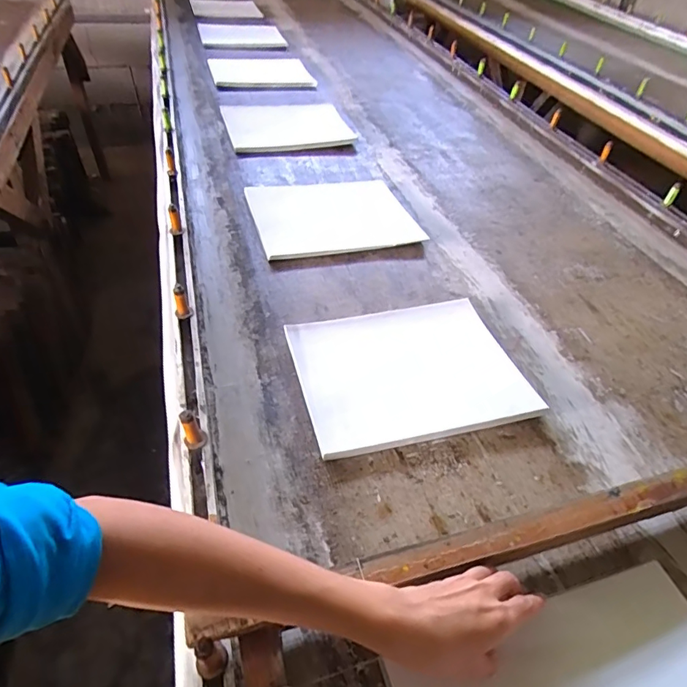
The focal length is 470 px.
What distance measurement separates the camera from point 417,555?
1.275 ft

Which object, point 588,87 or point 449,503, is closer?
point 449,503

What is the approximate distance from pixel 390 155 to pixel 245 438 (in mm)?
789

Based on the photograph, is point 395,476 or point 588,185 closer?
point 395,476

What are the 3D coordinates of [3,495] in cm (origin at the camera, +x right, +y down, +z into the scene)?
(-19.0, 8.5, 26.2)

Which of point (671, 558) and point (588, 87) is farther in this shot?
point (588, 87)

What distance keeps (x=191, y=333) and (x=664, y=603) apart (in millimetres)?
551

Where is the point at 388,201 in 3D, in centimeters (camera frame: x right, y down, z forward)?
(8.7, -27.4, 89.9)

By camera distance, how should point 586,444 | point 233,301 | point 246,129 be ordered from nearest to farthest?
1. point 586,444
2. point 233,301
3. point 246,129

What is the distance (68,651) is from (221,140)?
118.9 cm

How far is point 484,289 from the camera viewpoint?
2.389 ft

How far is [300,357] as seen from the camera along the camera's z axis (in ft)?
1.920

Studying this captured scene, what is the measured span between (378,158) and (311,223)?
332 millimetres

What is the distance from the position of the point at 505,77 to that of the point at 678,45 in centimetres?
88.1

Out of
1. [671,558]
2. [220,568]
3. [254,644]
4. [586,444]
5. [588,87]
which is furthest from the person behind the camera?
[588,87]

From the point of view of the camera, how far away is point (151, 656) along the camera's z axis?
1.070 meters

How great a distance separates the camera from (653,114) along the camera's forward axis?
129.8 cm

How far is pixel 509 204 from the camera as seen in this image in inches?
37.03

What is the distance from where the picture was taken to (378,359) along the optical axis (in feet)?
1.972

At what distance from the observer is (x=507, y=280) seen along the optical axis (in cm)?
75.6

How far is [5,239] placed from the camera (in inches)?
54.56

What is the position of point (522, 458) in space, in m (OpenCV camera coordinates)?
(0.198, 0.128, 0.517)

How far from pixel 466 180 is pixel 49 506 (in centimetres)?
96.1
